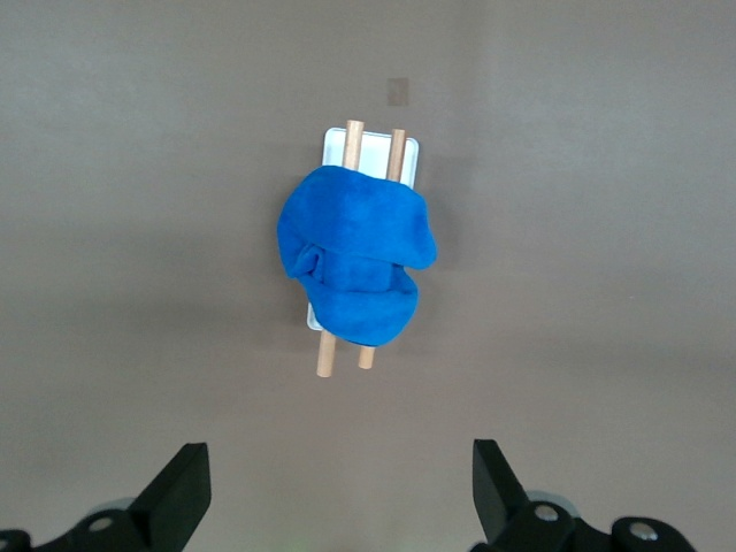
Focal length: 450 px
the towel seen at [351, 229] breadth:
14cm
